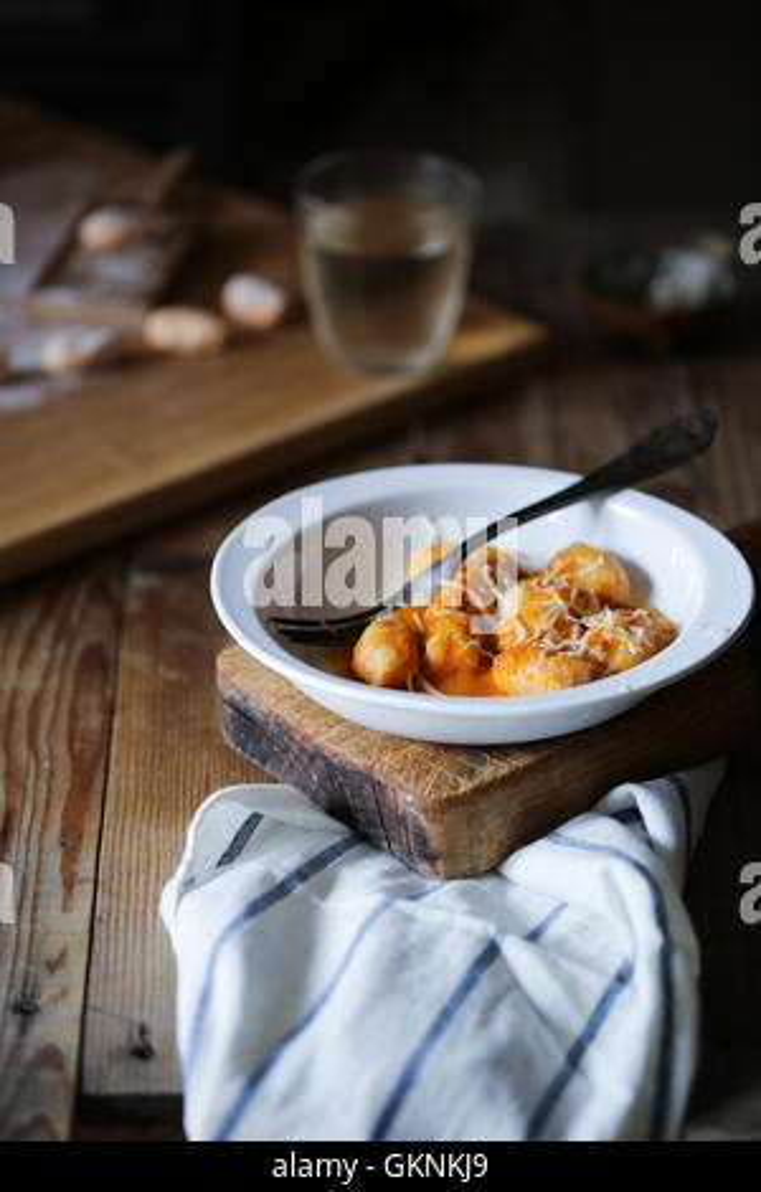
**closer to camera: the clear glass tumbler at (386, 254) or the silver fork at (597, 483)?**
The silver fork, by the look of it.

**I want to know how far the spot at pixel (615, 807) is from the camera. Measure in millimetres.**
798 millimetres, roughly.

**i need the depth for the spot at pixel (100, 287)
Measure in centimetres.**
Depth: 115.8 centimetres.

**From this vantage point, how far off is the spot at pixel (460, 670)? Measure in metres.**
Looks like 0.806 metres.

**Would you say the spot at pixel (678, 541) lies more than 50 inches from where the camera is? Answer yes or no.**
no

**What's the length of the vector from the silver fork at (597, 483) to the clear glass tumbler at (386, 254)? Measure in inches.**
About 10.1 inches apart.

